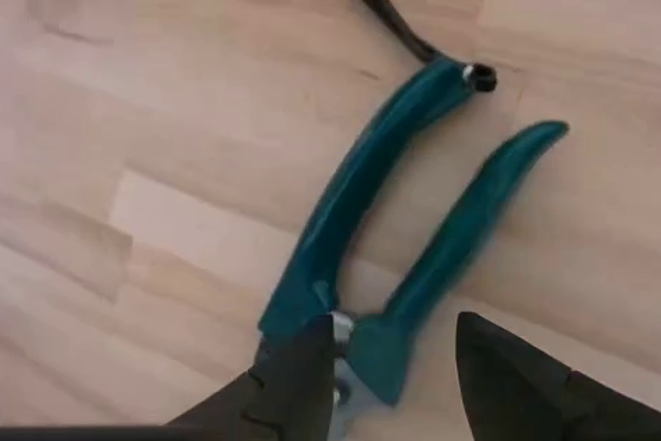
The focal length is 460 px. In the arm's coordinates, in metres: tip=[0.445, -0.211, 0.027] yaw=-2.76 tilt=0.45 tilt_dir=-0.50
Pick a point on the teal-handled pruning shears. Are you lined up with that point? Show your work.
Teal-handled pruning shears: pixel (453, 248)
Spot straight below the gripper: (415, 318)
Gap right in the picture ~ 0.011 m
Gap up in the picture ~ 0.020 m
Picture right, in the arm's axes = (cos(yaw), sin(yaw)) = (cos(-2.76), sin(-2.76)) = (-0.928, -0.372)
Picture up, in the arm's axes = (-sin(yaw), cos(yaw)) = (0.372, -0.928)
Move = gap right * picture right + gap up * picture up = 0.011 * (-0.928, -0.372) + 0.020 * (0.372, -0.928) = (-0.003, -0.023) m
New position = tip + move = (0.445, -0.211) + (-0.003, -0.023) = (0.442, -0.234) m
Distance to move = sqrt((-0.003)**2 + (-0.023)**2) = 0.023 m
Lined up (within 0.02 m)? 0.023 >= 0.02, so no
